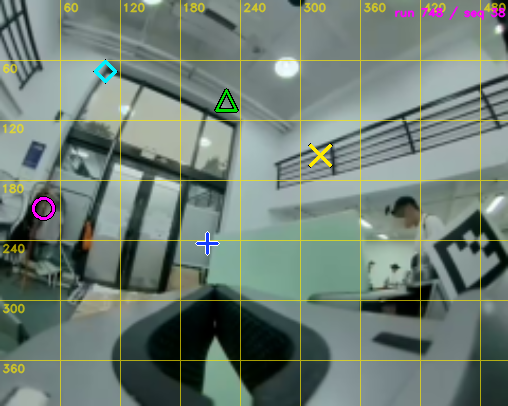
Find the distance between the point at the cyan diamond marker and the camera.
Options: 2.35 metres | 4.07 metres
2.35 metres
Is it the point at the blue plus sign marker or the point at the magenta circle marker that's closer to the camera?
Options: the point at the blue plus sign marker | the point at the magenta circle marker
the point at the magenta circle marker
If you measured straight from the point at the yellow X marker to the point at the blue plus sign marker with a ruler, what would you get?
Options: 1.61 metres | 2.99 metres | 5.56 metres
2.99 metres
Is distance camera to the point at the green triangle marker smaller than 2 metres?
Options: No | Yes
No
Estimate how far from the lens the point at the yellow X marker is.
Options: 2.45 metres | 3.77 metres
3.77 metres
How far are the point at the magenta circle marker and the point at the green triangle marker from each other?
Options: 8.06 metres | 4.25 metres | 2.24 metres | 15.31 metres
4.25 metres
